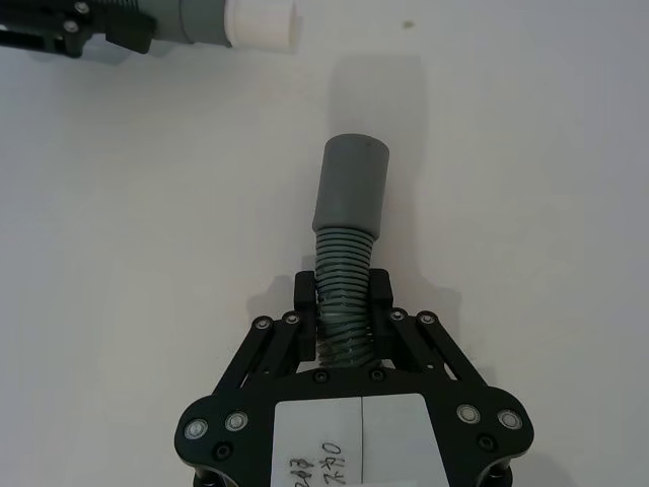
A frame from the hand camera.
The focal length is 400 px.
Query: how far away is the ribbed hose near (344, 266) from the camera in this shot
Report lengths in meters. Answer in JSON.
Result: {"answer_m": 0.160}
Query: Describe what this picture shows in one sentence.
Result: A black gripper holds a grey ribbed hose with a smooth end over a plain pale surface, while part of another black device with a grey and white cylindrical piece shows at the top left.
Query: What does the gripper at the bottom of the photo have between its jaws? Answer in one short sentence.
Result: It has a grey ribbed hose between its jaws.
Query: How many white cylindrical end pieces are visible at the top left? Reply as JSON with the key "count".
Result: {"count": 1}
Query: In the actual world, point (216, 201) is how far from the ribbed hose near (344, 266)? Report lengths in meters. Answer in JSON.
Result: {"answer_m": 0.061}
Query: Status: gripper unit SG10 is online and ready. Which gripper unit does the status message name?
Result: Unit SG10
